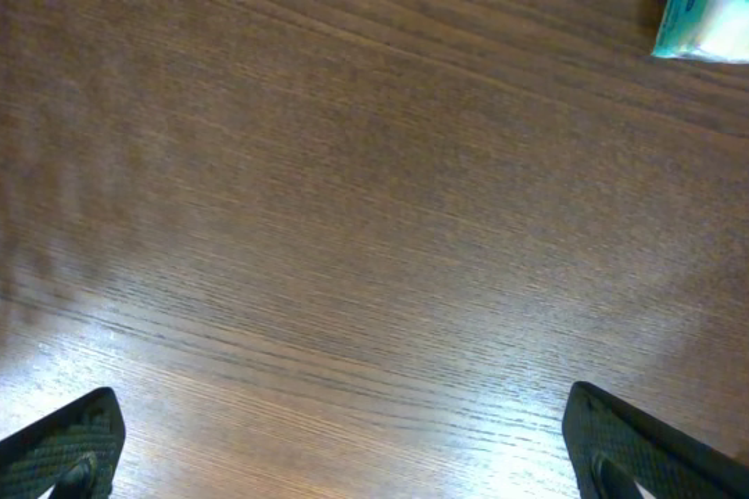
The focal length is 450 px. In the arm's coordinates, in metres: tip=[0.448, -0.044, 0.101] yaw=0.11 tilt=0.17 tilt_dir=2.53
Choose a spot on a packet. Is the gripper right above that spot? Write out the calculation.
Packet: pixel (713, 29)
Spot straight below the gripper: (376, 245)
Gap right in the image ~ 0.094 m
Gap up in the image ~ 0.080 m
Image right, in the arm's axes = (cos(yaw), sin(yaw)) = (cos(0.11), sin(0.11)) = (0.994, 0.110)
Image up, in the arm's axes = (-sin(yaw), cos(yaw)) = (-0.110, 0.994)
Move = gap right * image right + gap up * image up = 0.094 * (0.994, 0.110) + 0.080 * (-0.110, 0.994) = (0.085, 0.090) m
Target = tip + move = (0.448, -0.044) + (0.085, 0.090) = (0.533, 0.046) m
Distance to move = sqrt(0.085**2 + 0.090**2) = 0.124 m
Lined up (within 0.02 m)? 0.124 >= 0.02, so no
